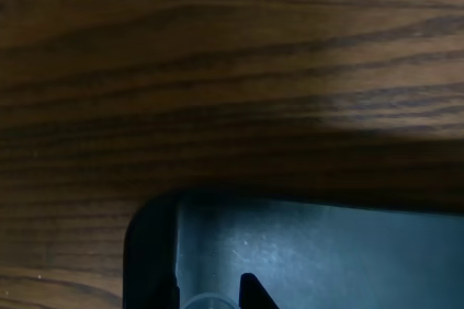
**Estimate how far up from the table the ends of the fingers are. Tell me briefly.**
The tool tip's height over the table is 6.3 cm.

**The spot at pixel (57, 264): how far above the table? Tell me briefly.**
The spot at pixel (57, 264) is 0.0 cm above the table.

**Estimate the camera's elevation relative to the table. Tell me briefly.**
The camera is 15.3 cm above the table.

